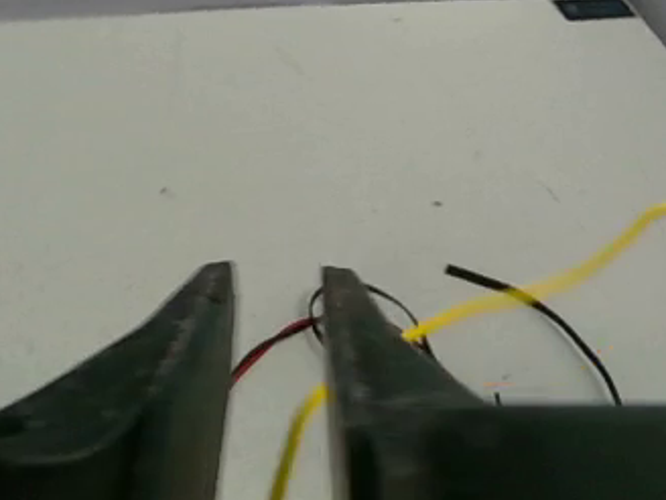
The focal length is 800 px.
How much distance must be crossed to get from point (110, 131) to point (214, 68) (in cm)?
10.8

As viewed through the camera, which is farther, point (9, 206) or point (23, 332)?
point (9, 206)

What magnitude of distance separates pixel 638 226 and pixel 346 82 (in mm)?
273

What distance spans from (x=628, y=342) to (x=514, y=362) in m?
0.11

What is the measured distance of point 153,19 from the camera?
61.6 centimetres

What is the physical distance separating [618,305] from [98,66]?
42.9 cm

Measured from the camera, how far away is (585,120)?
732 mm

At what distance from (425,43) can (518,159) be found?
139 mm

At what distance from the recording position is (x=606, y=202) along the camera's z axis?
0.68 meters

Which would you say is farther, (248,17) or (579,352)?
(248,17)

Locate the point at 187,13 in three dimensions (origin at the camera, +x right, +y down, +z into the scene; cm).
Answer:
(-11.8, -19.3, 63.4)

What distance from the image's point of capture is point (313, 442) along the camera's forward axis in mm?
473

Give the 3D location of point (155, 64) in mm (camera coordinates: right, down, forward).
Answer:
(-135, -141, 592)

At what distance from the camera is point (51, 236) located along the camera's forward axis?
486 mm

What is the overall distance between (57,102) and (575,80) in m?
0.48

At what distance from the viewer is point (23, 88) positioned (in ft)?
1.77

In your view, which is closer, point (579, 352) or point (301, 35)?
point (579, 352)

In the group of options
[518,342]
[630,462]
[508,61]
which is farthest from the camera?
[508,61]

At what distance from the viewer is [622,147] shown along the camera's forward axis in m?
0.73

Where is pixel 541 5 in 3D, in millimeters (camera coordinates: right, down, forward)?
(216, -254, 818)

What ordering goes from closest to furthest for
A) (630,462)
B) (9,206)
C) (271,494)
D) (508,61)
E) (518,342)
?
(630,462)
(271,494)
(9,206)
(518,342)
(508,61)

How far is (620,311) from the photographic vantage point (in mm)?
613

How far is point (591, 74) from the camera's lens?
778mm
